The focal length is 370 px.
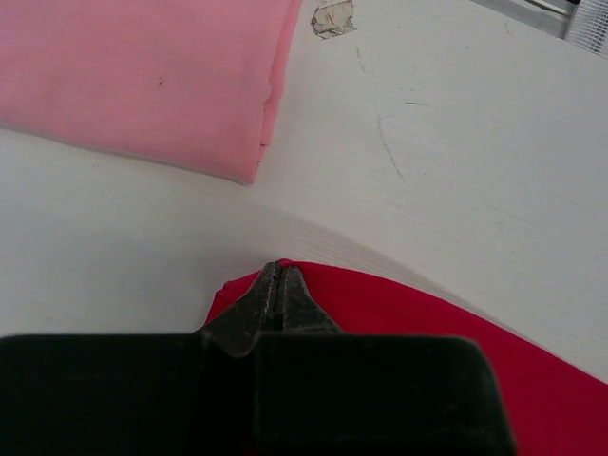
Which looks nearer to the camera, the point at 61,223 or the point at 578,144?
the point at 61,223

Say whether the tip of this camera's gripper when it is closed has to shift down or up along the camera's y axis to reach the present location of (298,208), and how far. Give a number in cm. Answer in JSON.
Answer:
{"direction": "up", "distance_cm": 2.9}

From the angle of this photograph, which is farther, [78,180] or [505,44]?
[505,44]

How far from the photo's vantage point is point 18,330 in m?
0.184

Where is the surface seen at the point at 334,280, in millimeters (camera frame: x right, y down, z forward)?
(20, 26, 196)

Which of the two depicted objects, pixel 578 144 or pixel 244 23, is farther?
pixel 578 144

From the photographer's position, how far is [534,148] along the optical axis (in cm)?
22.4

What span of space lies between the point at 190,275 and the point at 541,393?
0.196 metres

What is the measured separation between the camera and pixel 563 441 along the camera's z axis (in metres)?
0.193

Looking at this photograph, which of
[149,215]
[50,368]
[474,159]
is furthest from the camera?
[474,159]

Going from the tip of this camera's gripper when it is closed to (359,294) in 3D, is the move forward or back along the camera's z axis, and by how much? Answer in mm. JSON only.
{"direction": "forward", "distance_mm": 46}

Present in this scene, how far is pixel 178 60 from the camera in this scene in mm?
180

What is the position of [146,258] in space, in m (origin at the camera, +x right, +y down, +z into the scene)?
(-0.078, 0.014, 0.194)

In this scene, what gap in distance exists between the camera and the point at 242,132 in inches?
7.12

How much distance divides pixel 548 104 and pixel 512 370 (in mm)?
162

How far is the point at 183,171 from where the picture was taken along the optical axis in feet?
0.663

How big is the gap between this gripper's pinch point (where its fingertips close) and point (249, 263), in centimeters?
5.4

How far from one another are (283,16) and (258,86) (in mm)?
42

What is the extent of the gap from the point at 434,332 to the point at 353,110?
131 millimetres

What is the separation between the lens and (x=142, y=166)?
0.657 feet

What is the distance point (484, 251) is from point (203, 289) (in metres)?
0.159

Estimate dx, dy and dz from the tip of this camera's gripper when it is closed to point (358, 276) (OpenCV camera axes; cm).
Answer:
(3.8, 0.7, 4.8)

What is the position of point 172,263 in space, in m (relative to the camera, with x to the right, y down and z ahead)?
(-0.065, 0.017, 0.195)

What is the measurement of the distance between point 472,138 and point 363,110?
68 millimetres

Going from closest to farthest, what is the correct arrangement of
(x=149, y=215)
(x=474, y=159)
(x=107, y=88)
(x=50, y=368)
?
1. (x=50, y=368)
2. (x=107, y=88)
3. (x=149, y=215)
4. (x=474, y=159)

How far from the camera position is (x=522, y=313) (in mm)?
210

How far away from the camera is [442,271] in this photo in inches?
8.23
